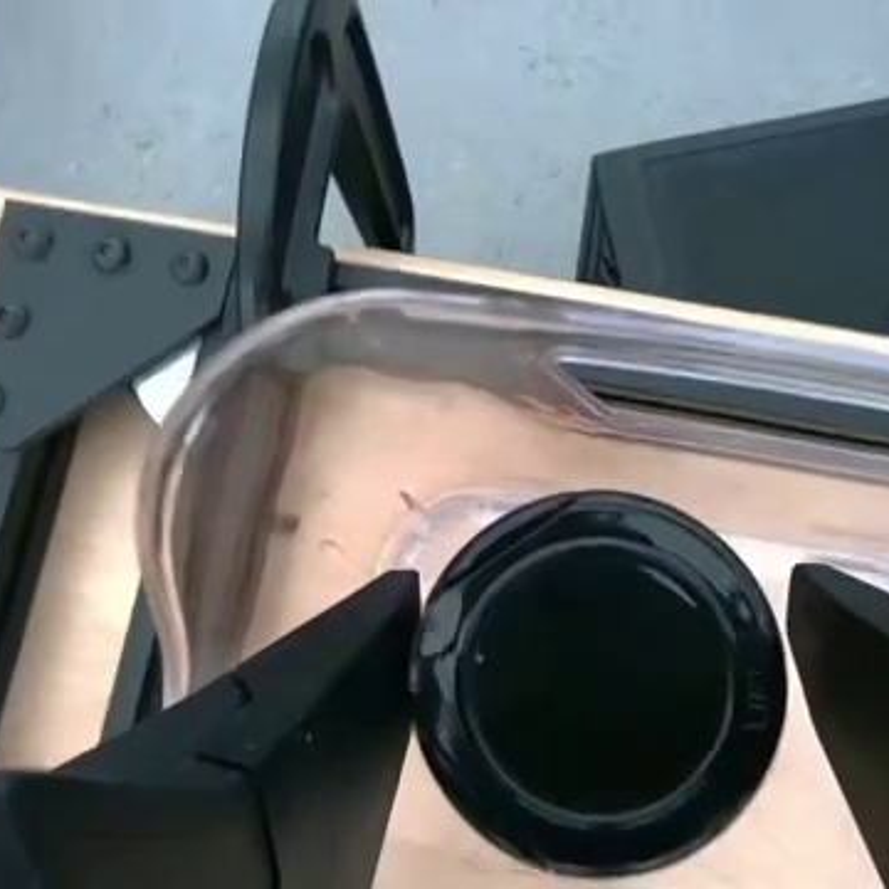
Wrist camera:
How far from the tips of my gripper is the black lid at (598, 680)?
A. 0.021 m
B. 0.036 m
A. 0.021 m
